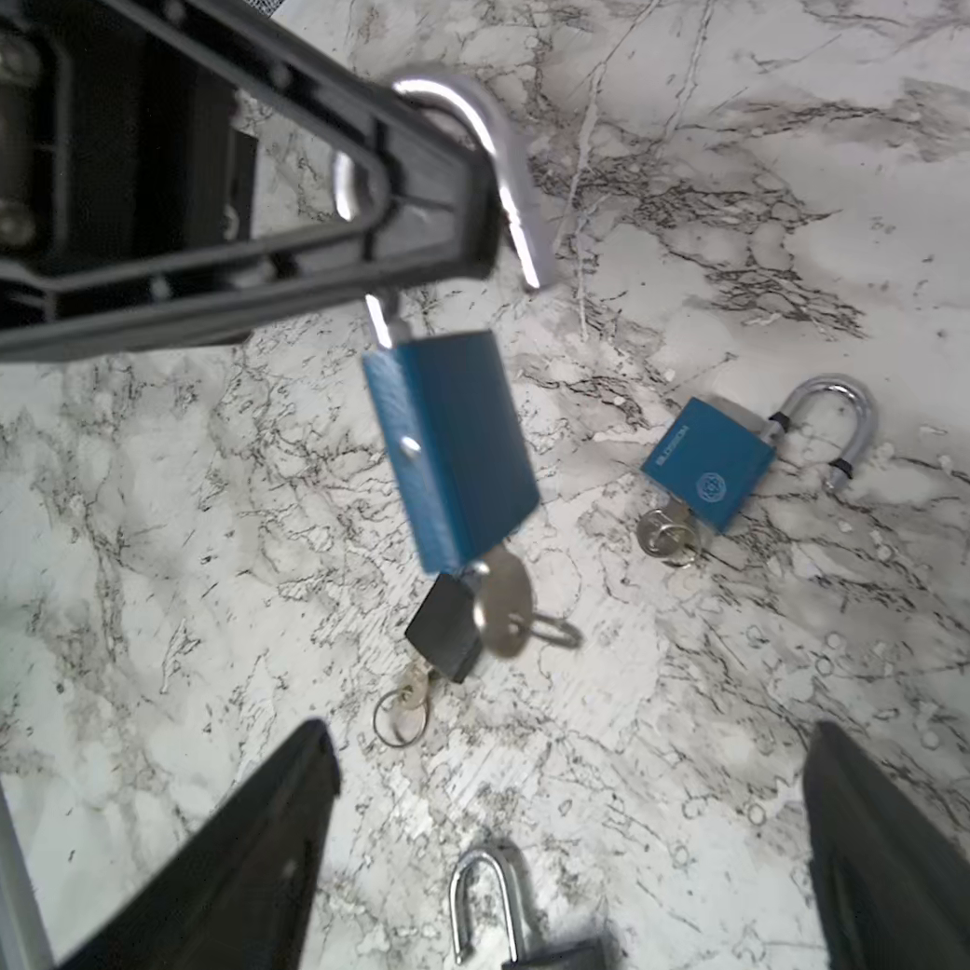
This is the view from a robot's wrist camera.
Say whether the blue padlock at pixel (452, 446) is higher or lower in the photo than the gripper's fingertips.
Higher
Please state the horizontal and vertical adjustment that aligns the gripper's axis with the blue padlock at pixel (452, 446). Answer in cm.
Left: 1.8cm, then up: 3.7cm
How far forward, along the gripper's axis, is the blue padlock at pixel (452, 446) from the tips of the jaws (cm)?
2.4cm
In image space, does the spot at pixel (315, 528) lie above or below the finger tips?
Above
